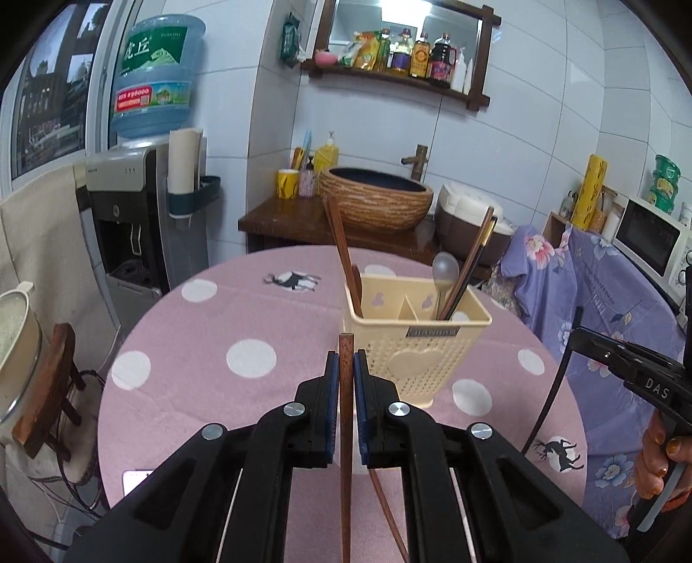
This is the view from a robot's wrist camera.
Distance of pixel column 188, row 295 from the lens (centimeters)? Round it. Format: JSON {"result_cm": 42}
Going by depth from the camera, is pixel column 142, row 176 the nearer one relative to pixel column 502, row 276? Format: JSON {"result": true}
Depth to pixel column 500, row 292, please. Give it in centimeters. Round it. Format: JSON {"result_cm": 75}
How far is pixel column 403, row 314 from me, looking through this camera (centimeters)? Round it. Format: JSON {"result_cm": 28}
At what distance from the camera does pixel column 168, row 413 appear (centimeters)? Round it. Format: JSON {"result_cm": 24}
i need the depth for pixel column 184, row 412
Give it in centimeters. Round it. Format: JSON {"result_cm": 25}
